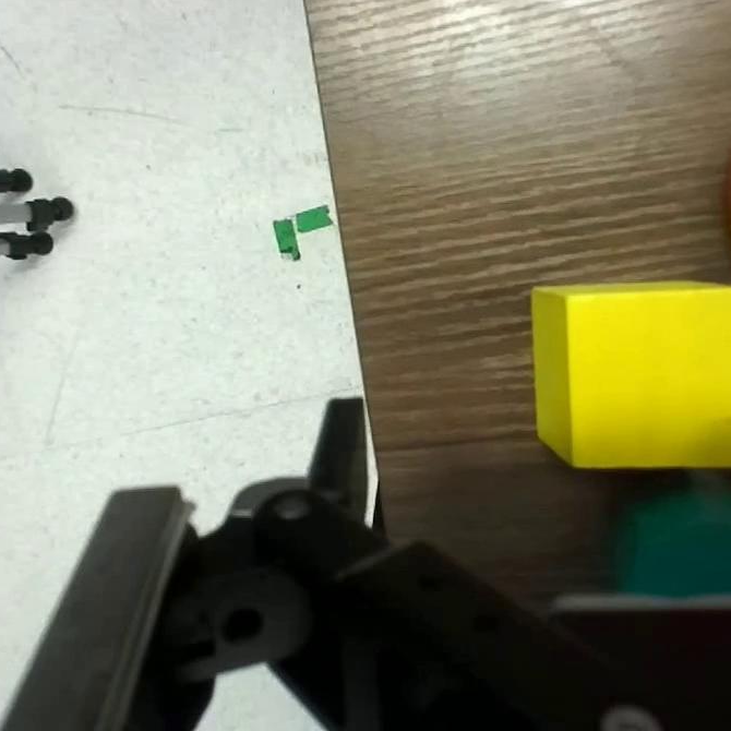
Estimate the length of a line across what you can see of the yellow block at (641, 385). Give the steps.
Physical size ≈ 4.1 cm
Edges: (639, 283), (644, 467)
Apparent size = √((644 - 639)² + (467 - 283)²) = 184 px
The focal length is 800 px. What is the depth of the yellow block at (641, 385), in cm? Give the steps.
Depth = focal length · physical size / apparent size = 800 · 4.1 / 184 = 17.8 cm
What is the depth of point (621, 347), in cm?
17.7
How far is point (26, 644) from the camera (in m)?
1.047
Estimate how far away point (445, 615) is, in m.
0.085
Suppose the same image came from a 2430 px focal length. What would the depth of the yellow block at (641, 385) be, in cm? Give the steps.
Depth = focal length · physical size / apparent size = 2430 · 4.1 / 184 = 54.1 cm
